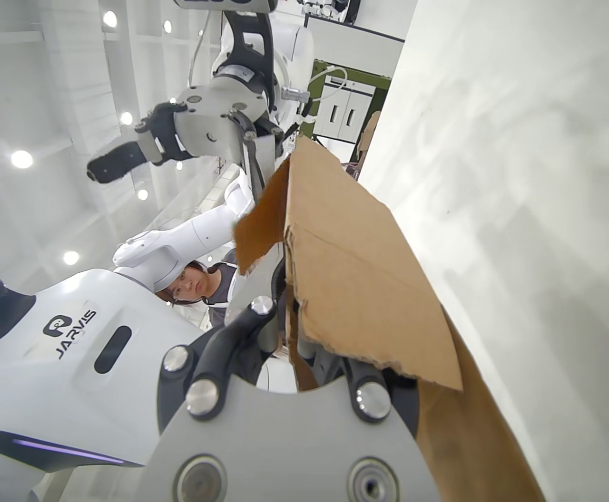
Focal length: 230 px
* **farther from lens, the point at 188,49 or the point at 482,127:** the point at 188,49
* **the point at 345,381 or the point at 106,444 farther away:** the point at 106,444
* **the point at 480,49 vs the point at 55,145 nearer camera:** the point at 480,49
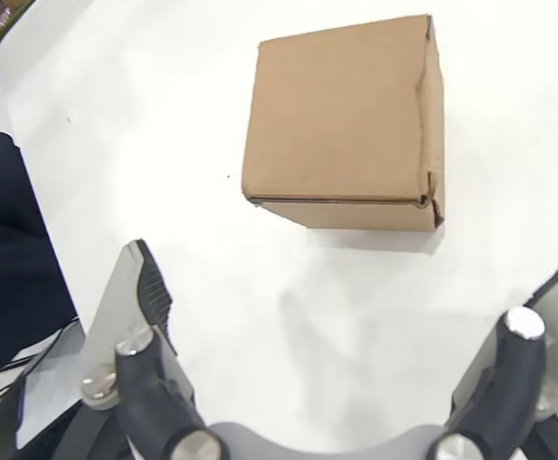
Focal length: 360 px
* **farther from lens, the point at 178,282 or the point at 470,136:** the point at 178,282
* **the point at 92,372 or the point at 483,438 farther away:** the point at 92,372
* **the point at 488,424 vs the point at 292,205 nearer camera:** the point at 488,424
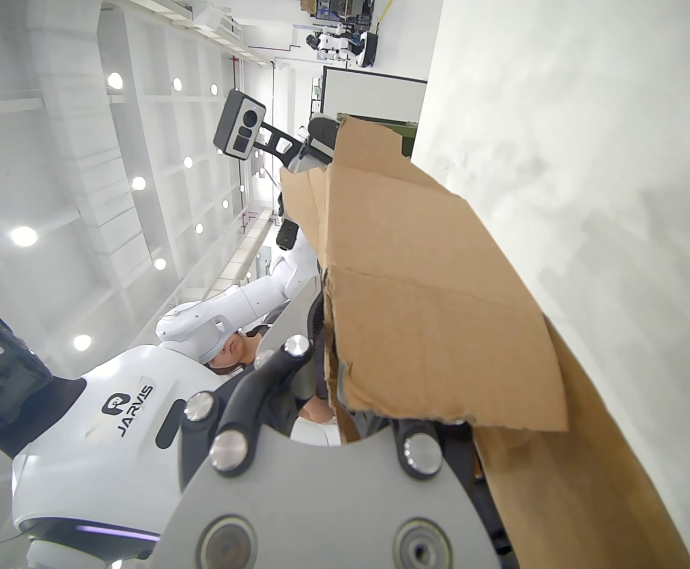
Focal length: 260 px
* **farther from lens, the point at 432,215 or the point at 103,244:** the point at 103,244
* **the point at 425,283 or the point at 68,262 farther away:** the point at 68,262
* **the point at 346,224 vs the point at 453,155 nearer camera:** the point at 346,224
